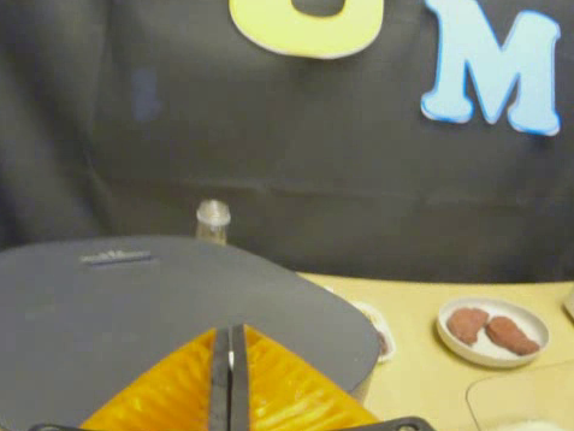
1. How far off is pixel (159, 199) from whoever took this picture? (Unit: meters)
Around 0.770m.
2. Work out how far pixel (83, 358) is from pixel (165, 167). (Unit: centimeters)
Around 64.6cm.
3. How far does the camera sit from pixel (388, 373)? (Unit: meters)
Around 0.503m.
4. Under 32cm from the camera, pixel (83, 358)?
Yes.
